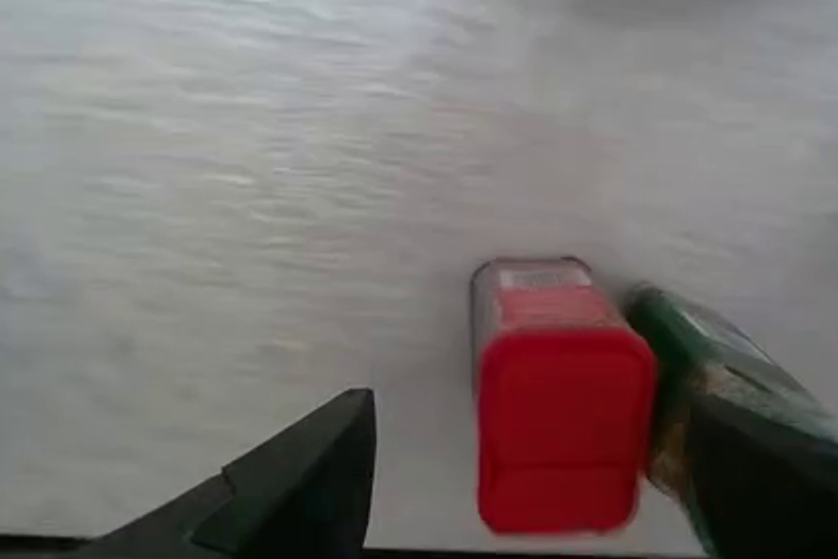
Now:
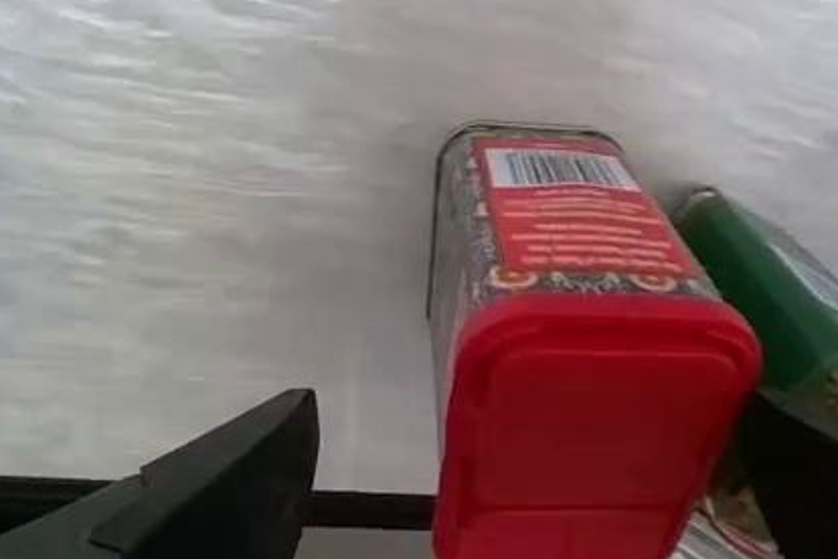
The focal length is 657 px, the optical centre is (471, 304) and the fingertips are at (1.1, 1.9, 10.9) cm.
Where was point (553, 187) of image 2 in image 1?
[538, 285]
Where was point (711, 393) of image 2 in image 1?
[629, 381]
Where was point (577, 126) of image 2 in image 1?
[560, 255]
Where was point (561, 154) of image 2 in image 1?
[547, 271]
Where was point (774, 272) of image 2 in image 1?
[680, 325]
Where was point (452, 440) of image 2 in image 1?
[482, 429]
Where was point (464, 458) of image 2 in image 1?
[490, 439]
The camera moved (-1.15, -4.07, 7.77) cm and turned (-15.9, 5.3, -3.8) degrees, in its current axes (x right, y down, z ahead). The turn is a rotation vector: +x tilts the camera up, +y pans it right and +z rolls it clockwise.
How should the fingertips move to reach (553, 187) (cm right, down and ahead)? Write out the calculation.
Match in image 1: (538, 285)
Lens distortion: small
With the camera's turn undone = (538, 285) rotated by (15.9, -5.3, 3.8) degrees = (486, 99)
Disparity in y = 99 - 187 = -88 px
Pixels from centre = 99 - 304 = -205 px
Depth = (focal length × move down - pixels from centre × move ahead) / disparity = (657 × (-4.07) - (-205) × 7.77) / (-88) = (-2673.99 - (-1592.85)) / (-88) = -1081.14 / (-88) = 12.3 cm
Right of the camera = (x - centre x) × depth / focal length = (553 - 471) × 12.3 / 657 = 1.5 cm
Down from the camera = (y - centre y) × depth / focal length = (187 - 304) × 12.3 / 657 = -2.2 cm
Offset = (right, down, depth) - fingertips = (1.5, -2.2, 12.3) - (1.1, 1.9, 10.9) = (0.4, -4.1, 1.4) cm
Is that point where the fingertips would close? no
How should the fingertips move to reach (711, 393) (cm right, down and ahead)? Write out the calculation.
Match in image 1: (629, 381)
Lens distortion: small
With the camera's turn undone = (629, 381) rotated by (15.9, -5.3, 3.8) degrees = (567, 206)
Disparity in y = 206 - 393 = -187 px
Pixels from centre = 206 - 304 = -98 px
Depth = (focal length × move down - pixels from centre × move ahead) / disparity = (657 × (-4.07) - (-98) × 7.77) / (-187) = (-2673.99 - (-761.46)) / (-187) = -1912.53 / (-187) = 10.2 cm
Right of the camera = (x - centre x) × depth / focal length = (711 - 471) × 10.2 / 657 = 3.7 cm
Down from the camera = (y - centre y) × depth / focal length = (393 - 304) × 10.2 / 657 = 1.4 cm
Offset = (right, down, depth) - fingertips = (3.7, 1.4, 10.2) - (1.1, 1.9, 10.9) = (2.6, -0.5, -0.7) cm
Is that point where the fingertips would close? maybe
